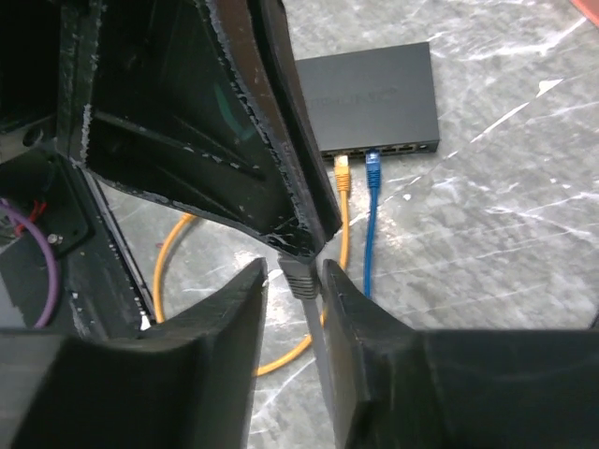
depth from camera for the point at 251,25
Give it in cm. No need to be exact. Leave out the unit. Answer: 9
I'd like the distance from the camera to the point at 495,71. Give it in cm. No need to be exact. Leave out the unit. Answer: 34
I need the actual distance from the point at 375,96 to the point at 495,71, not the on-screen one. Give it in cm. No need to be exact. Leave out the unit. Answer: 12
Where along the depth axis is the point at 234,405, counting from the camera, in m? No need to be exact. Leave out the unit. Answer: 0.09
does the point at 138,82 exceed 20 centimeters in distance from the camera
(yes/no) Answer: no
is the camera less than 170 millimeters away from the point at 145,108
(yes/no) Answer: yes
